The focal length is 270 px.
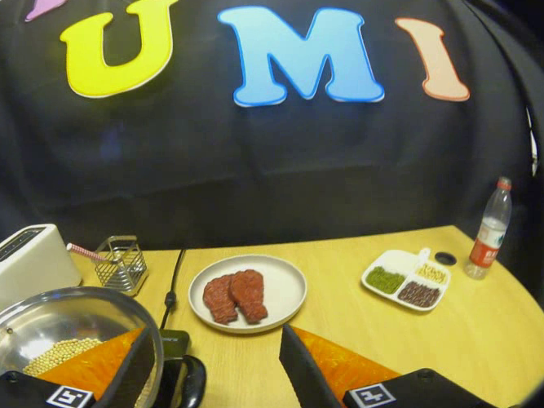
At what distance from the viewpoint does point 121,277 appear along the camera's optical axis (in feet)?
1.388

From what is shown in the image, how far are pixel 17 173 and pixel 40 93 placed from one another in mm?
265

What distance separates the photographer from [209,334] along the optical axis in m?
0.354

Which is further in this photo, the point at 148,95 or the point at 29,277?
the point at 148,95

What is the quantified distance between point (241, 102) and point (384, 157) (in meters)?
0.369

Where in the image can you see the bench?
(426,339)

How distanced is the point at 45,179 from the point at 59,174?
52 millimetres

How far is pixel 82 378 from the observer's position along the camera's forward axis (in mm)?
62

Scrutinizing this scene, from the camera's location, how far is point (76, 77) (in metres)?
0.439

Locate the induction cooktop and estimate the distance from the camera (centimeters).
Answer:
[174,343], 26.2 centimeters

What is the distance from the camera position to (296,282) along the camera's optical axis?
45.5 centimetres

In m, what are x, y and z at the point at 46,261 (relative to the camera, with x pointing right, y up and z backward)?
(-0.407, -0.115, -0.336)

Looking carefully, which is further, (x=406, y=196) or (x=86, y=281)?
(x=406, y=196)

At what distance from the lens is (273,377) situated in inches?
10.84

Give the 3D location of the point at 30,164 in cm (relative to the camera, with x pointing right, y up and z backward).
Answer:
(-63.1, 14.2, -47.3)

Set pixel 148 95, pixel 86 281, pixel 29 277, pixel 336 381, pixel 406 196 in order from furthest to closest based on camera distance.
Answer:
1. pixel 406 196
2. pixel 148 95
3. pixel 86 281
4. pixel 29 277
5. pixel 336 381

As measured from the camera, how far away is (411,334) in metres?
0.320

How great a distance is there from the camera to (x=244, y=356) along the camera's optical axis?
1.030ft

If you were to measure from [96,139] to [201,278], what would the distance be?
461 mm
